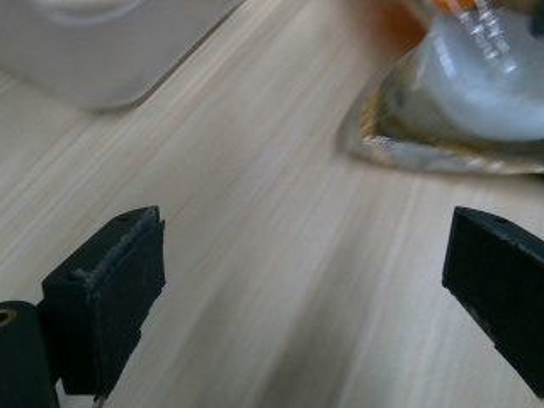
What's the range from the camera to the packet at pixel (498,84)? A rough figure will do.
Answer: 15cm, roughly.
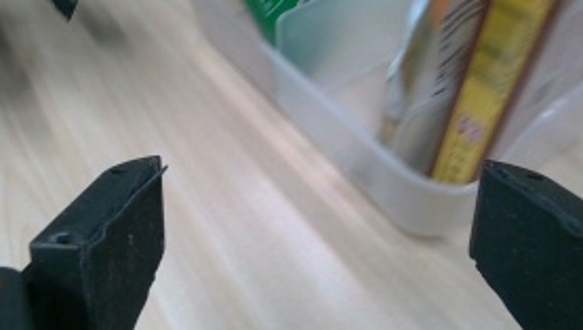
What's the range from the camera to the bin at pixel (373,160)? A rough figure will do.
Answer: 19cm, roughly.
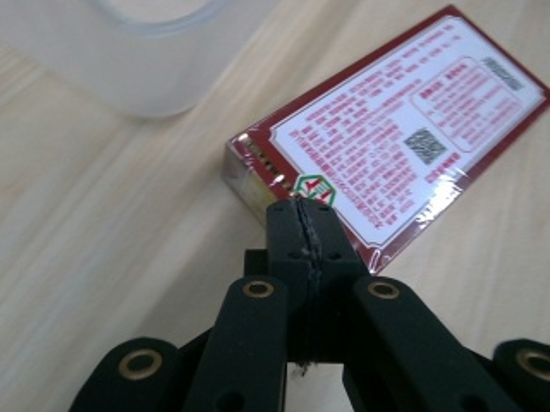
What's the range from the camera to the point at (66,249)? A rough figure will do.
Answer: 11cm, roughly.
